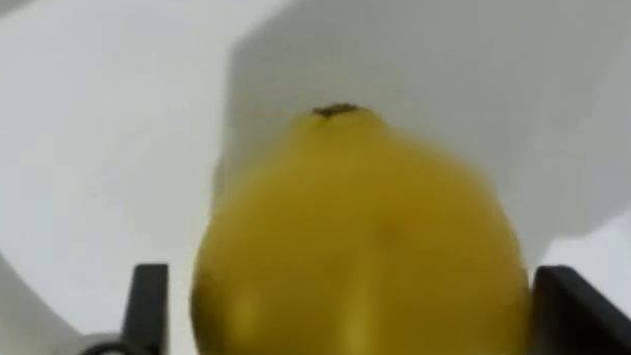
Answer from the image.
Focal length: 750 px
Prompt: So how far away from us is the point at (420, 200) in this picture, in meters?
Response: 0.14 m

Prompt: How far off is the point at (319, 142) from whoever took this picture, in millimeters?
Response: 145 mm

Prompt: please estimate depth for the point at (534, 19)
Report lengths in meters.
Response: 0.18 m

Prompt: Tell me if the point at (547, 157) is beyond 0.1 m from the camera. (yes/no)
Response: yes

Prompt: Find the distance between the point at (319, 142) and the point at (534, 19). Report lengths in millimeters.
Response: 70 mm

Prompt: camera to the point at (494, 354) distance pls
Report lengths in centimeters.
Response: 13 cm

